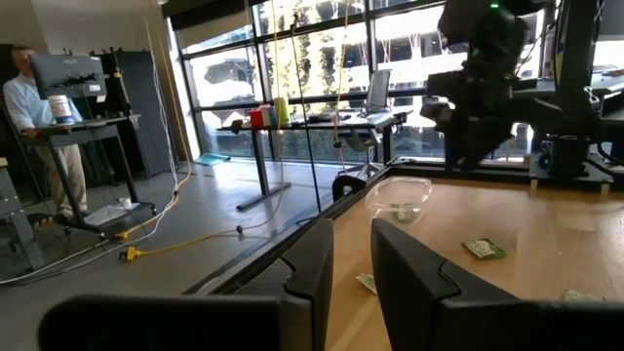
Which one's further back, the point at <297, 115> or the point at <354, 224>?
point at <297, 115>
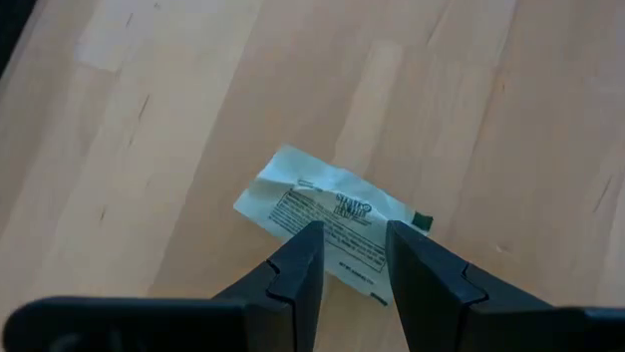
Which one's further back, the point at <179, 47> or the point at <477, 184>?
point at <179, 47>
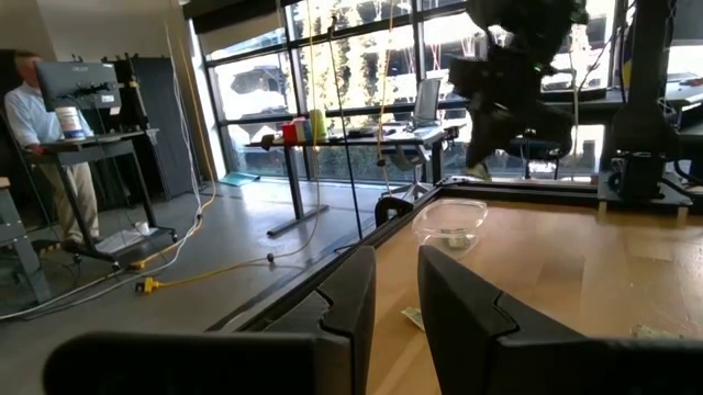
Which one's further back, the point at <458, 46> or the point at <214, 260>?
point at <458, 46>
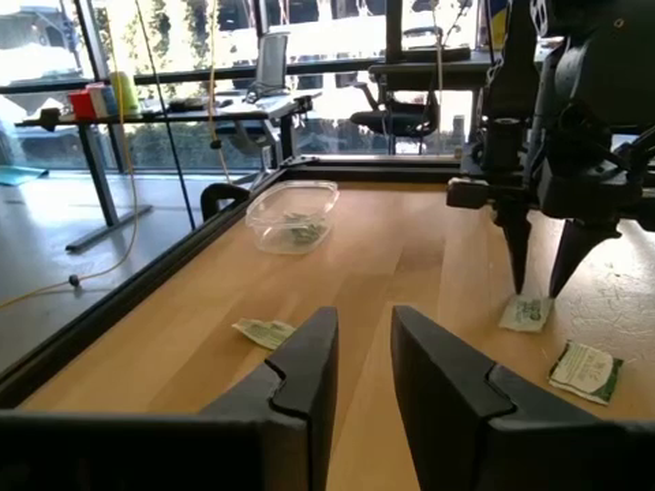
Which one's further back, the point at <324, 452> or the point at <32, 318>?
point at <32, 318>
